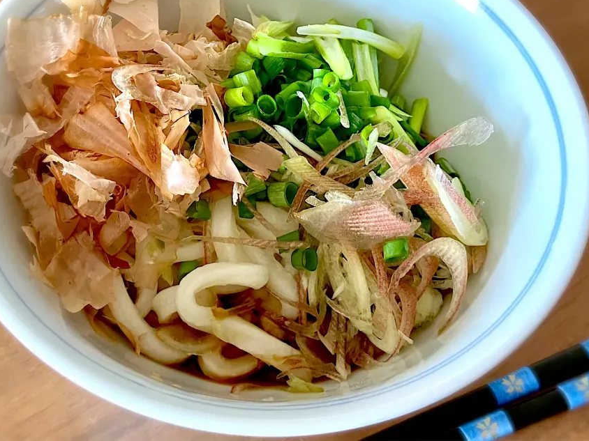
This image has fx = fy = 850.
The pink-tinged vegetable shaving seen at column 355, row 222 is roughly 1.1 cm across.
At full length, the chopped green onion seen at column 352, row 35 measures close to 2.7 cm.
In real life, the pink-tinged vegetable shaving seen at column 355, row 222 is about 2.8 cm long.
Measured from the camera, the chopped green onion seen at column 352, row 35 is 21.4 cm away.
